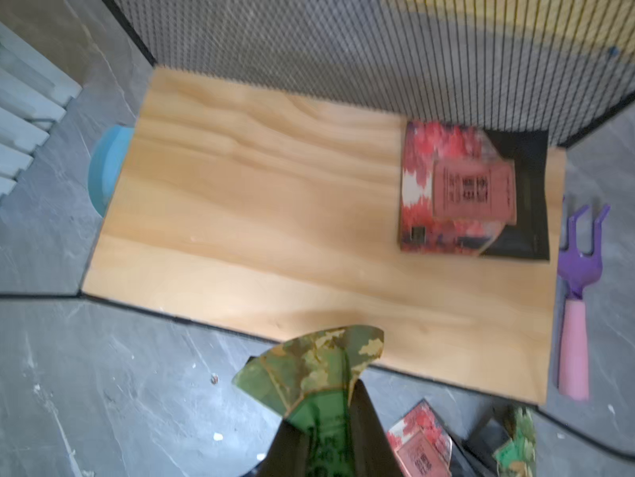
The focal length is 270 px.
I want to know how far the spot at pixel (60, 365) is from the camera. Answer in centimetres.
32.7
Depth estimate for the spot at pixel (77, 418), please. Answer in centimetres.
31.7
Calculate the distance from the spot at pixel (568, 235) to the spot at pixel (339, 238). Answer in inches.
13.3
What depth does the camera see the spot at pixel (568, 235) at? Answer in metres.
0.324
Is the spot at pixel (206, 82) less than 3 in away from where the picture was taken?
no
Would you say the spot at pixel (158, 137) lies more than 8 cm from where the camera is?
yes
